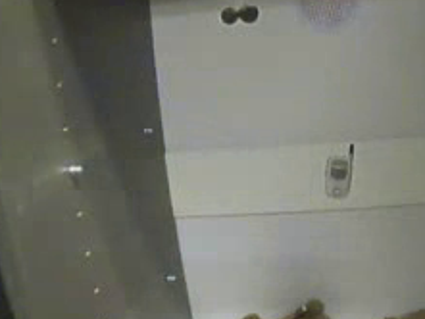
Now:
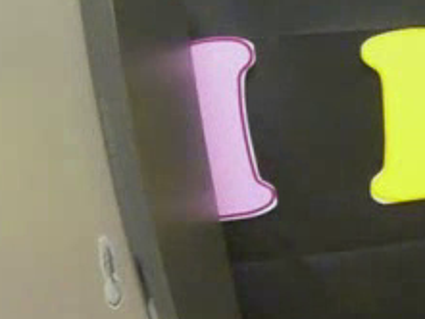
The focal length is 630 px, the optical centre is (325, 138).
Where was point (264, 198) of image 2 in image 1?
out of view
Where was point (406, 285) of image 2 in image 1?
out of view
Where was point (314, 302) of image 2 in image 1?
out of view
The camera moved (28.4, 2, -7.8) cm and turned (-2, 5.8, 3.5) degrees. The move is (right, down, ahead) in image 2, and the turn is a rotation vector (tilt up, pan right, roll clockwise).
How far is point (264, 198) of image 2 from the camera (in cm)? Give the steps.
Match in image 1: out of view, so can't triangulate
Estimated depth: about 92.8 cm
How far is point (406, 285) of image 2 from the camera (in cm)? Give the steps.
Match in image 1: out of view, so can't triangulate
Estimated depth: about 99.0 cm
